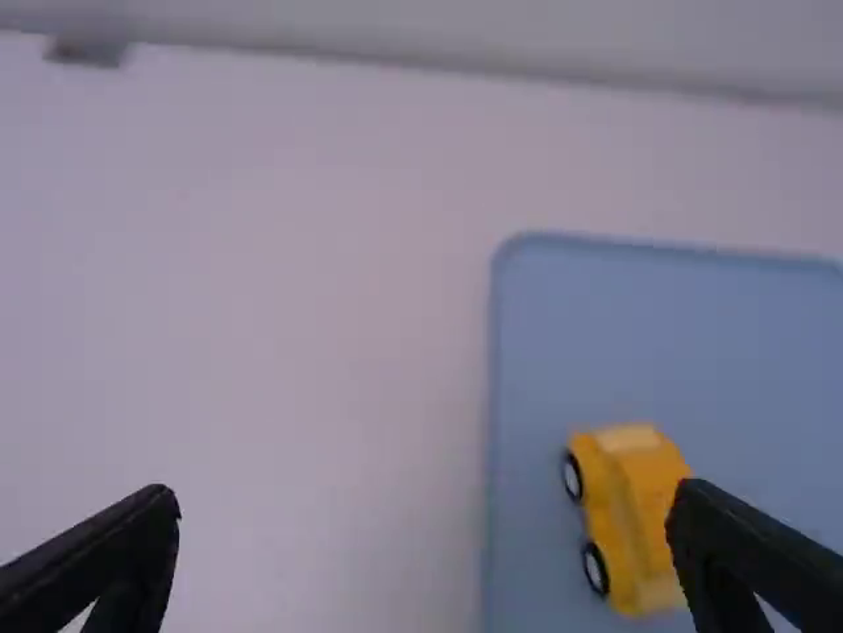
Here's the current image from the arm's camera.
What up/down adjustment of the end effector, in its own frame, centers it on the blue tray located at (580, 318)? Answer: 7.7 cm down.
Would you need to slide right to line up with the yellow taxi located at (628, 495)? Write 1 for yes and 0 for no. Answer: 1
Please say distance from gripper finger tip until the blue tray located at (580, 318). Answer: Roughly 27.8 cm.
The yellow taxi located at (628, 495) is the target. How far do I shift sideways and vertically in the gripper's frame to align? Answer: 9.9 cm to the right; 11.3 cm down.
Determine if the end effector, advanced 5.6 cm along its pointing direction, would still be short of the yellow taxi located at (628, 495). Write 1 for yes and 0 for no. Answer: 1
